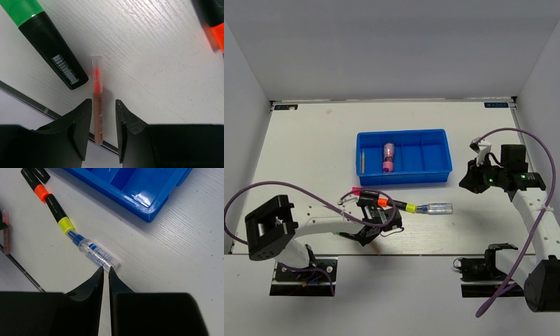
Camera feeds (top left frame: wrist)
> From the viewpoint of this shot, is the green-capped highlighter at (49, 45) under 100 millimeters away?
No.
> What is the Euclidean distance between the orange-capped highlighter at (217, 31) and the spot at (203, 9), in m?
0.025
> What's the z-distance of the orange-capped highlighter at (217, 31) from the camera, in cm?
13.2
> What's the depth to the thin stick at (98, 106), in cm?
16.2
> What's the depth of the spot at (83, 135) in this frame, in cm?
9.9
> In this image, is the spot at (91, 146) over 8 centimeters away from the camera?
Yes.
